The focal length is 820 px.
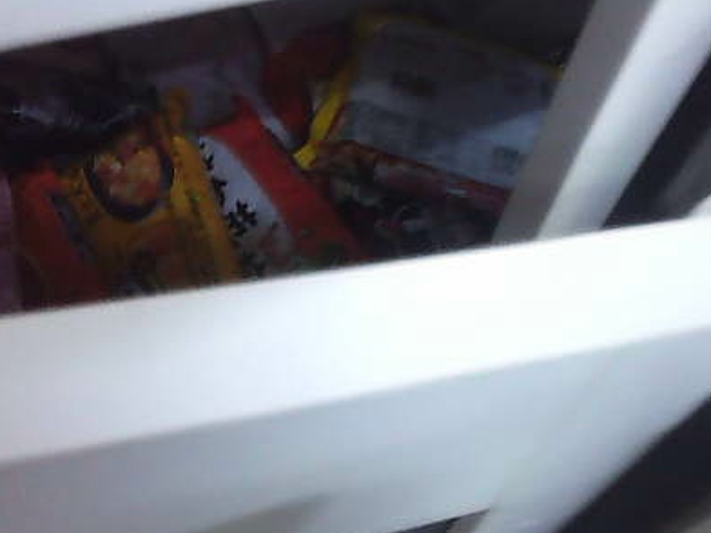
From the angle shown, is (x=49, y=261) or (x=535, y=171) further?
(x=49, y=261)

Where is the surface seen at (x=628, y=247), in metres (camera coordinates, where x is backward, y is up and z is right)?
(-0.112, 0.003, 0.038)

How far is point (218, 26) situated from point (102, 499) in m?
0.589

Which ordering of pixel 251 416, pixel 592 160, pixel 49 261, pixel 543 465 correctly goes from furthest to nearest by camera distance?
pixel 49 261, pixel 592 160, pixel 543 465, pixel 251 416

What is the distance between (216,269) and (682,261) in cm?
37.9

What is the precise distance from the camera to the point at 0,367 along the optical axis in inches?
3.71

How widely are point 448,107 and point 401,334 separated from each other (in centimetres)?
44.5

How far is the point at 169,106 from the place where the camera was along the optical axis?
0.521 meters

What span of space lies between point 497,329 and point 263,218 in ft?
1.309

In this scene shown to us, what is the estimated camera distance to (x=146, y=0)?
0.379ft

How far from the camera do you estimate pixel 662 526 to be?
0.525ft

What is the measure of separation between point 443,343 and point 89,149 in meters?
0.464

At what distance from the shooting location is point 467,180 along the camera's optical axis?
20.07 inches

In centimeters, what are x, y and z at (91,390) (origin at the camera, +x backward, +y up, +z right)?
(-9.3, -1.4, -2.9)

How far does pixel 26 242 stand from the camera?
46.0cm

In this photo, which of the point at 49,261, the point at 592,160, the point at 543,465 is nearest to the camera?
the point at 543,465

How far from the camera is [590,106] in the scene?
0.218m

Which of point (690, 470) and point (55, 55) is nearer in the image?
point (690, 470)

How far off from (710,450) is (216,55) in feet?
1.813

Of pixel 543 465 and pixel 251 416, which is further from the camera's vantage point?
pixel 543 465

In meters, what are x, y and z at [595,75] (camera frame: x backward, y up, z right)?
(-0.212, 0.050, 0.063)

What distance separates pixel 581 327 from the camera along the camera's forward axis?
0.106m

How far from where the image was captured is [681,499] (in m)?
0.151
